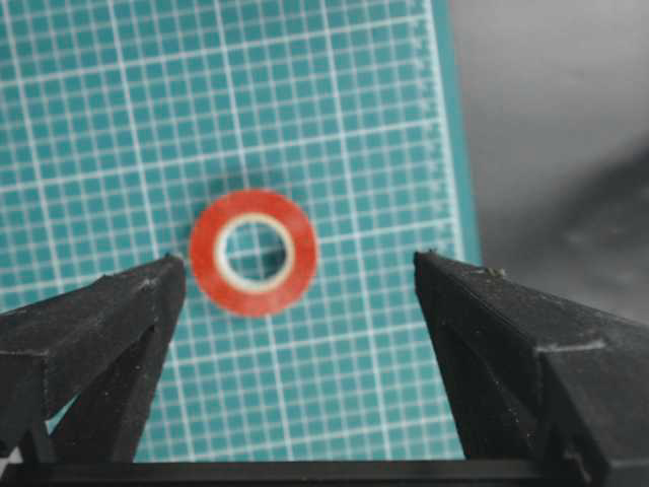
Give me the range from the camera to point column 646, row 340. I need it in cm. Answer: 8.9 centimetres
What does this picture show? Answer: It shows a red roll of what looks like tape on a teal gridded mat, seen between two black gripper fingers.
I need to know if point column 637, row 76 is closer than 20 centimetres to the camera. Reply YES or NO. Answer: NO
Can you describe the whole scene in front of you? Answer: A red ring that looks like a roll of tape lies on a teal mat printed with a white grid. Two dark gripper fingers reach in from the lower left and lower right. To the right of the mat is a plain grey surface with a darker blurry patch.
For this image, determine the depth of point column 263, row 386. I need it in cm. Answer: 33.1 centimetres
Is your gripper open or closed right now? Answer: My gripper is open.
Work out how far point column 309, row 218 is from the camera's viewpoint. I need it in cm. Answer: 32.4 centimetres
